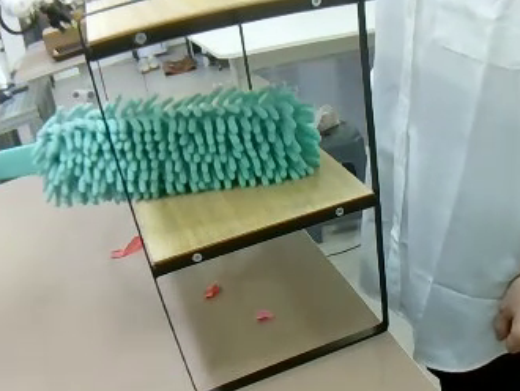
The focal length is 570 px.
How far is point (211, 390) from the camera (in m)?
0.530
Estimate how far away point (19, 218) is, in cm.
90.4
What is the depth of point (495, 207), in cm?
62.5
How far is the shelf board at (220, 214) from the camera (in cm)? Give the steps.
Real size ≈ 19.7 cm
Opposite edges: (144, 240), (349, 173)
Apparent size = √((349 - 144)² + (240 - 173)²) = 216 px
Depth = focal length · real size / apparent size = 570 · 19.7 / 216 = 52.0 cm
